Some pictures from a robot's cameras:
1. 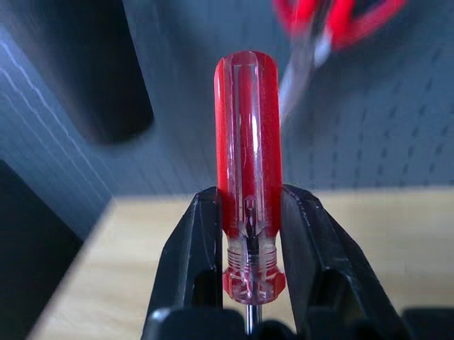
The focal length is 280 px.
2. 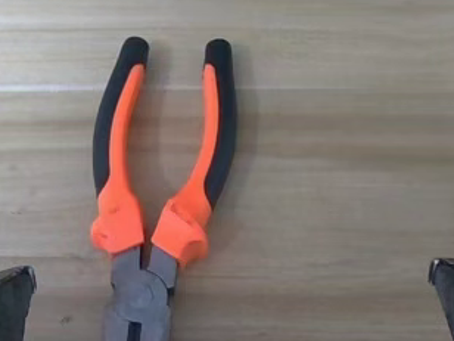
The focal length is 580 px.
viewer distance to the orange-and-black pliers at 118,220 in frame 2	20.4 centimetres.
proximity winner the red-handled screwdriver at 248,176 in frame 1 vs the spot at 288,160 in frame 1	The red-handled screwdriver at 248,176 in frame 1.
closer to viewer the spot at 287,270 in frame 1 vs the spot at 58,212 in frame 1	The spot at 287,270 in frame 1.
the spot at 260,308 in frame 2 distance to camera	21.2 centimetres.
